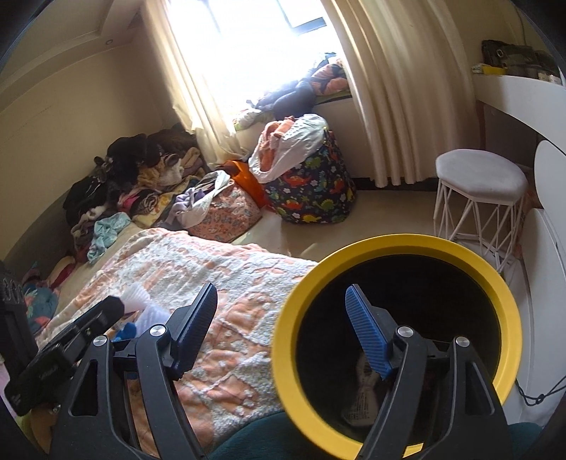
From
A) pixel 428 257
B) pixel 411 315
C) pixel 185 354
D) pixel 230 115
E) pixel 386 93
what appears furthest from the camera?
pixel 230 115

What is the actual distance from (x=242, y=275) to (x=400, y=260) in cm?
24.8

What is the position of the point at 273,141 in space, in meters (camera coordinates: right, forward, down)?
(-0.044, 1.063, -0.473)

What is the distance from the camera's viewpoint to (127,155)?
4.496ft

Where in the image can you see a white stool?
(481, 198)

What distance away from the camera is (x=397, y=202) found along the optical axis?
1.165m

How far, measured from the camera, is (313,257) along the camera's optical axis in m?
1.102

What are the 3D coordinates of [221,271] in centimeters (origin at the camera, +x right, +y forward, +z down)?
(-11.1, 38.6, 7.3)

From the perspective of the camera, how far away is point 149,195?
1513 millimetres

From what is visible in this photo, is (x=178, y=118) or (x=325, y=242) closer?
(x=325, y=242)

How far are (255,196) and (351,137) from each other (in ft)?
2.771

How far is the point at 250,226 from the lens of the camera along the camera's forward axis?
61.74 inches

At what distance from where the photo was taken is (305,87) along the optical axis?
1.121 meters

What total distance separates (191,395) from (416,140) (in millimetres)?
1285

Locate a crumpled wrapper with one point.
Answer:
(361, 393)

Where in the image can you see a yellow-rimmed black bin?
(417, 248)

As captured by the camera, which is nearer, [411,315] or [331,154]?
[411,315]

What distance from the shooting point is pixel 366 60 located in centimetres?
74.8

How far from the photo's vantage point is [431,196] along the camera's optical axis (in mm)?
1078

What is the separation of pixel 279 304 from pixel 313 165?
890mm
